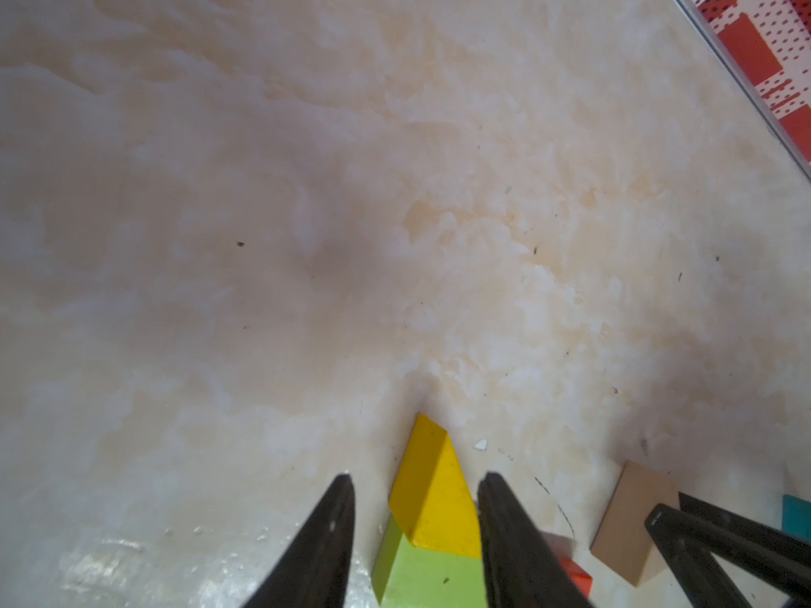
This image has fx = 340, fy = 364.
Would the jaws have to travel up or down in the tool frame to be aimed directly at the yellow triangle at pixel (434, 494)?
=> down
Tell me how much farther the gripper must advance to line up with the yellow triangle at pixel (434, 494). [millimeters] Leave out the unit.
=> 24
